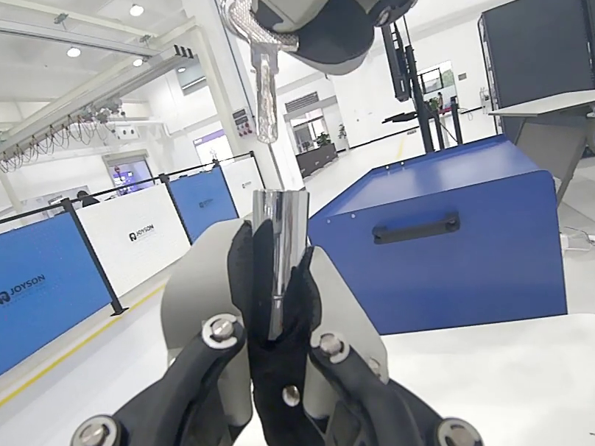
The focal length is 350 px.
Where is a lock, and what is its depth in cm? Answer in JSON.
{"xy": [281, 246], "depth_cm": 12.0}
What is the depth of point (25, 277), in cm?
295.5
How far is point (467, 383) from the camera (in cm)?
45.7
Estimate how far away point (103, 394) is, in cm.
206.3
